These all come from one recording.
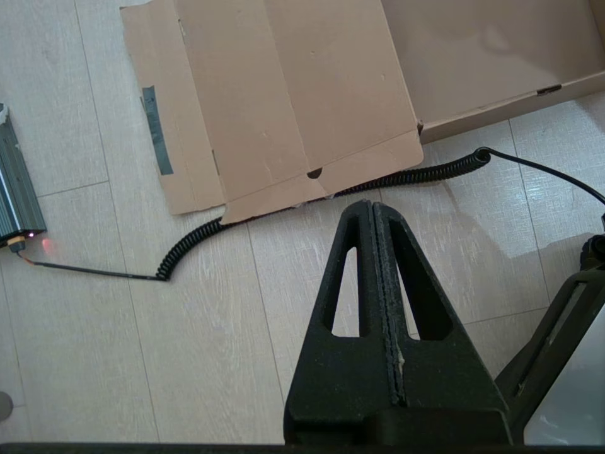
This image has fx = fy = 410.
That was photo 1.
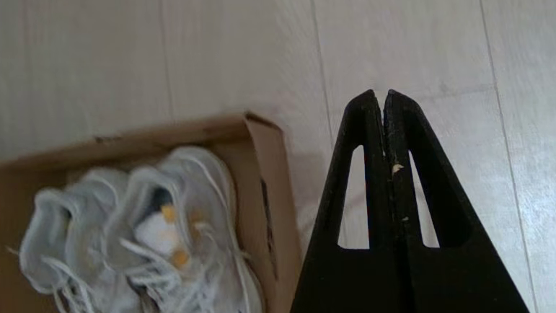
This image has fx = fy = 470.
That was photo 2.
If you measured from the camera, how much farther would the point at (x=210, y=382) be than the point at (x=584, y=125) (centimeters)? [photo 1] 9.5
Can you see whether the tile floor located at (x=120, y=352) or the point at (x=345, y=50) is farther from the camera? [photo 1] tile floor located at (x=120, y=352)
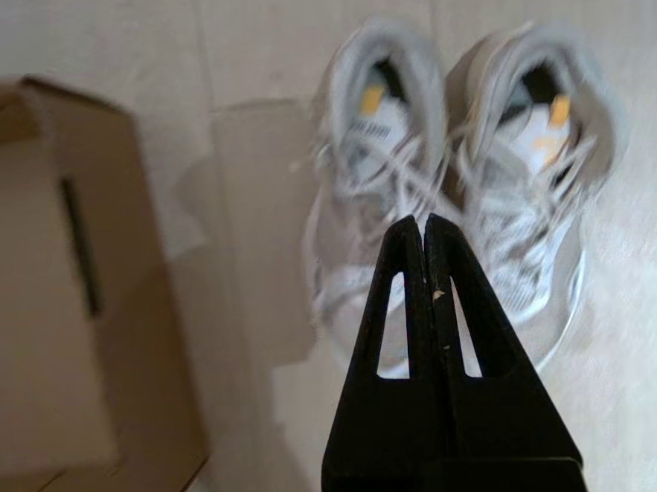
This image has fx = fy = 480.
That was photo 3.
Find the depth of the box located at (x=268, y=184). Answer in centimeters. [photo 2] 48.3
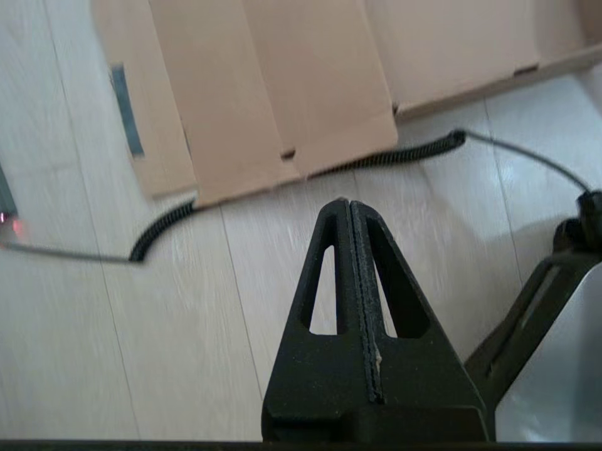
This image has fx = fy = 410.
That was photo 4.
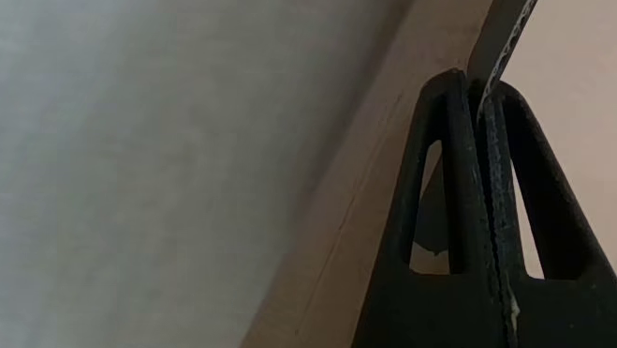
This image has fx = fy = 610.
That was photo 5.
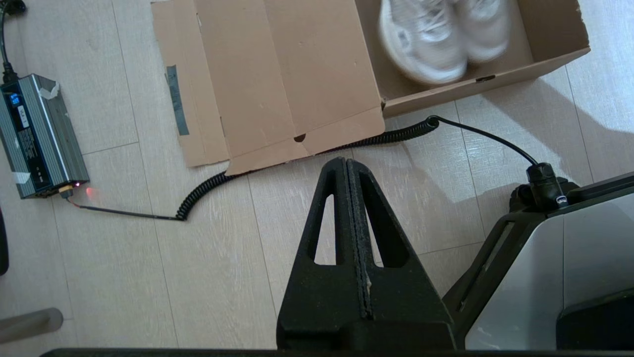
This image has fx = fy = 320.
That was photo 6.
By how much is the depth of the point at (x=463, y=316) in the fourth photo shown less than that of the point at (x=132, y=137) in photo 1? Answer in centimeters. 9.3
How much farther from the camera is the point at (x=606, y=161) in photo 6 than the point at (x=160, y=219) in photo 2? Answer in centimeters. 8.5
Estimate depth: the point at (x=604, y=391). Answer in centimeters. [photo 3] 40.2
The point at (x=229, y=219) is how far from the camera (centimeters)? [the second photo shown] 53.4
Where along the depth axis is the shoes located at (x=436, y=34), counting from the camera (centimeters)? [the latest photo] 52.2
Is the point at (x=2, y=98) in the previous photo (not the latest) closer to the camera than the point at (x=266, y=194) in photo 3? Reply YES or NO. YES
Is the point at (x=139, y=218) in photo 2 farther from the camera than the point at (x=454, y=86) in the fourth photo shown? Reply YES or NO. NO
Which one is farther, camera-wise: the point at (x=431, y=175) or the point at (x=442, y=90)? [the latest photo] point at (x=431, y=175)
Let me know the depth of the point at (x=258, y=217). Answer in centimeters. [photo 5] 29.8
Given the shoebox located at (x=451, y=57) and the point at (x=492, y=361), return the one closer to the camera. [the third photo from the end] point at (x=492, y=361)
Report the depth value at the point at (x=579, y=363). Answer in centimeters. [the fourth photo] 34.9
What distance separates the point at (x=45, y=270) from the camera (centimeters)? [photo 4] 69.1
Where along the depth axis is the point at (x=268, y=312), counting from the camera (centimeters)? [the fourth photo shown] 64.5
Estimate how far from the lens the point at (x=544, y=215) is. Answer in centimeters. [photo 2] 48.3
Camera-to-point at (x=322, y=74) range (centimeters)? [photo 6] 55.2
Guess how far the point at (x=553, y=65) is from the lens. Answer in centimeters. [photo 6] 51.4
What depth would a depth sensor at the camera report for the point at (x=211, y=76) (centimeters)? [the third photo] 44.0
